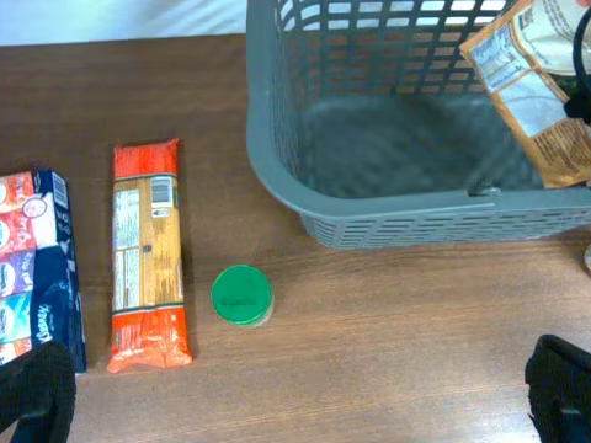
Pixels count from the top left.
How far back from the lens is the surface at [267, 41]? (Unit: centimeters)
32.0
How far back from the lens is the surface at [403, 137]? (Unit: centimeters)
57.1
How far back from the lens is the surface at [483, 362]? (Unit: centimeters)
49.7
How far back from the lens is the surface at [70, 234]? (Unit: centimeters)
55.3
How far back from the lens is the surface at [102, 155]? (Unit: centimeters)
60.7
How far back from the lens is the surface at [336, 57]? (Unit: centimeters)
50.9
